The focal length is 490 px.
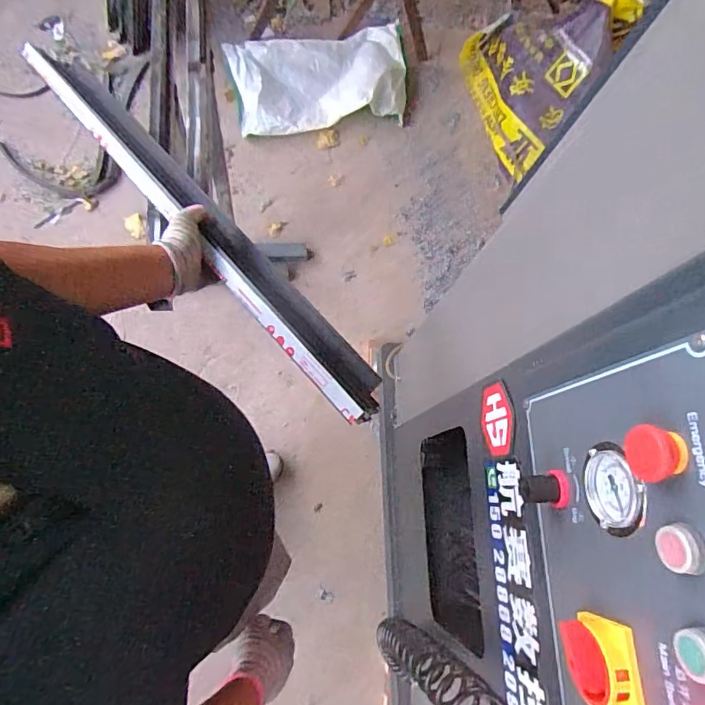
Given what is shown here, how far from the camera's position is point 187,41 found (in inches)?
33.95

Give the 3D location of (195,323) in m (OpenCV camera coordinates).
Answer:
(-0.519, -0.096, 1.606)

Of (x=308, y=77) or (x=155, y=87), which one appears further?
(x=308, y=77)

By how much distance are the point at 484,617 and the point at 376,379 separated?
0.524m

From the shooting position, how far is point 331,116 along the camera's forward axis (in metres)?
1.876

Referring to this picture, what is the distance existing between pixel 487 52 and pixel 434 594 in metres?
1.977

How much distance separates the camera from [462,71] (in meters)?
2.007

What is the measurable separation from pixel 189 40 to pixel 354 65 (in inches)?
49.16

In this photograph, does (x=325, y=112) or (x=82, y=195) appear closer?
(x=82, y=195)

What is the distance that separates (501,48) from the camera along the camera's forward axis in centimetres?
188.6

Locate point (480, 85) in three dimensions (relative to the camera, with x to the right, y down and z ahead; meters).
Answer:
(0.514, -1.075, 1.961)

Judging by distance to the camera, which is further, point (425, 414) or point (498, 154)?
point (498, 154)

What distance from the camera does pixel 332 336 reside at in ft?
2.188

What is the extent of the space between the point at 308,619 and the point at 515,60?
209.1 cm

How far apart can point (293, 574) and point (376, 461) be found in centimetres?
41.9

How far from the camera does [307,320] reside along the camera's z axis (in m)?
0.677

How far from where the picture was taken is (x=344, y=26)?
79.54 inches

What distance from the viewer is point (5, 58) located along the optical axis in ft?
5.855

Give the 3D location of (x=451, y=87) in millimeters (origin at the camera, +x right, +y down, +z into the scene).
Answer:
(405, -1083, 1986)

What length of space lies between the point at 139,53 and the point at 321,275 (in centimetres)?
112.9

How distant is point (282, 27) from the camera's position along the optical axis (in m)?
1.988

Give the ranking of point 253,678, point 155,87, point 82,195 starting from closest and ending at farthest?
point 253,678 < point 155,87 < point 82,195

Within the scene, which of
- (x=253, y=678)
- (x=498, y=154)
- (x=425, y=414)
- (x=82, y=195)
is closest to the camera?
(x=253, y=678)
